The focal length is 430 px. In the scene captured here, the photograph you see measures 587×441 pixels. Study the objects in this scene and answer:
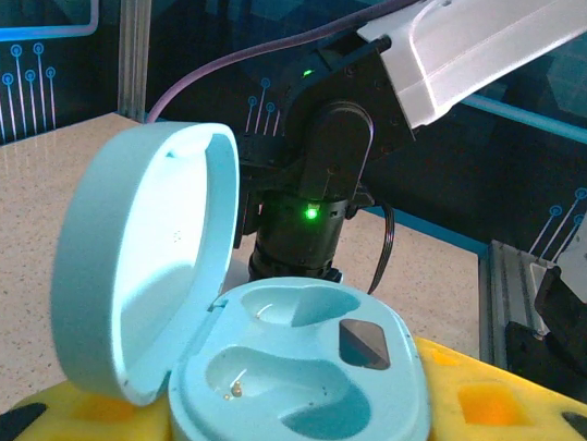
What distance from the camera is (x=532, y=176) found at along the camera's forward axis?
2.118 feet

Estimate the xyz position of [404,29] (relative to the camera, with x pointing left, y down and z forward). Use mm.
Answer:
(-54, -94, 204)

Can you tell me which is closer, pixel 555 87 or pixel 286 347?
pixel 286 347

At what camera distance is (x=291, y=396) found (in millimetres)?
67

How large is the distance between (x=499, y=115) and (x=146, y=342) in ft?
2.203

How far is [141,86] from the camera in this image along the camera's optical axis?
2.704ft

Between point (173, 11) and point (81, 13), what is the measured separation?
0.505 feet

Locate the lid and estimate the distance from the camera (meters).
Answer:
[137, 276], 0.071 meters

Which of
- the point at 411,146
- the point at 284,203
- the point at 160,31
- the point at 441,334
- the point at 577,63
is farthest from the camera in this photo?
the point at 160,31

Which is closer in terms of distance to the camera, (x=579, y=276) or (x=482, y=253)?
(x=579, y=276)

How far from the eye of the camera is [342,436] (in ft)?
0.203

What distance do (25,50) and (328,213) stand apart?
607 mm

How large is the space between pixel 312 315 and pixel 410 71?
0.163m

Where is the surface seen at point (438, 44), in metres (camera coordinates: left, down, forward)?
(-0.073, -0.089, 0.210)

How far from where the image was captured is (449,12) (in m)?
0.203

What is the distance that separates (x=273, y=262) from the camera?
11.10 inches

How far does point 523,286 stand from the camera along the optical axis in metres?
0.609

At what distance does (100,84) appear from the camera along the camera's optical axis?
0.778m
